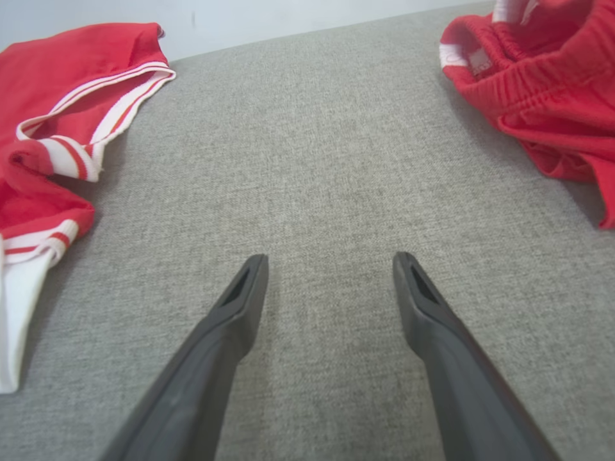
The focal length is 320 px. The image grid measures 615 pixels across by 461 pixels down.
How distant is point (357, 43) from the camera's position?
0.807 feet

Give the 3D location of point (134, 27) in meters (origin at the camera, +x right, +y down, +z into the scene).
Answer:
(-0.136, -0.161, 0.271)

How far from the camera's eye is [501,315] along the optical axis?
0.293 ft

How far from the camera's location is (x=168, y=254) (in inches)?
5.18

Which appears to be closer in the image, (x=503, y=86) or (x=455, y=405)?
(x=455, y=405)

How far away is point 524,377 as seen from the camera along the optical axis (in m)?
0.077

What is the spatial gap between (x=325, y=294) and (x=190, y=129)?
5.43 inches

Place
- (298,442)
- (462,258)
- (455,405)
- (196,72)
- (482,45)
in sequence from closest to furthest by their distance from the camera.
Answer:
(455,405), (298,442), (462,258), (482,45), (196,72)

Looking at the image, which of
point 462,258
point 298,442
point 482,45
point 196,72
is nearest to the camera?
point 298,442

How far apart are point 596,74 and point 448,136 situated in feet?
0.197

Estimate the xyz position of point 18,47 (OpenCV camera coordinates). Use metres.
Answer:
(-0.216, -0.138, 0.257)

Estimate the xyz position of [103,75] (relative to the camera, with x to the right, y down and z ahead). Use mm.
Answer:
(-151, -115, 255)

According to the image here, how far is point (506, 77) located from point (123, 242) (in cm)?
16.3

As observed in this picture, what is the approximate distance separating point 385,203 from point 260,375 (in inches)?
3.07

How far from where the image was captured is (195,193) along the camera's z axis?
153 millimetres

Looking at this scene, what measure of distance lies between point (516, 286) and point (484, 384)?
4.9 cm

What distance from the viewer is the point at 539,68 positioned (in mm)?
97

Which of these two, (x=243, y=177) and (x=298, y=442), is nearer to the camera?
(x=298, y=442)

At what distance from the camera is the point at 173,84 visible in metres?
0.248

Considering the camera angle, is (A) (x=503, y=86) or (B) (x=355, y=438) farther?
(A) (x=503, y=86)

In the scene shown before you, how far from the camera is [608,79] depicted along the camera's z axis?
3.52 inches

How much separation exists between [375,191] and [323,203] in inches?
0.89

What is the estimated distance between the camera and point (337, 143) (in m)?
0.157
